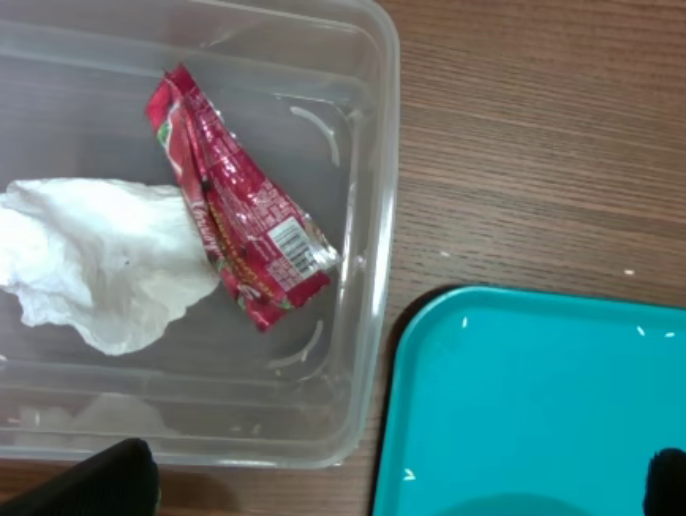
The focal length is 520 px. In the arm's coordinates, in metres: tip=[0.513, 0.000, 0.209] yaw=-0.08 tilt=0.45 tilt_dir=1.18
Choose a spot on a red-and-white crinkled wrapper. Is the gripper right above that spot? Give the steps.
Red-and-white crinkled wrapper: pixel (272, 258)
Spot straight below the gripper: (360, 364)
Offset right in the image ≈ -0.043 m
Offset up in the image ≈ 0.044 m
Image right, in the arm's axes = (cos(yaw), sin(yaw)) = (cos(-0.08), sin(-0.08)) = (0.997, -0.080)
Image up, in the arm's axes = (-sin(yaw), cos(yaw)) = (0.080, 0.997)
Move = offset right × image right + offset up × image up = -0.043 × (0.997, -0.080) + 0.044 × (0.080, 0.997) = (-0.039, 0.047) m
Goal = tip + move = (0.513, 0.000) + (-0.039, 0.047) = (0.474, 0.047) m
Length of the move = √((-0.039)² + 0.047²) = 0.061 m
Lined up (within 0.02 m)? 0.061 ≥ 0.02, so no
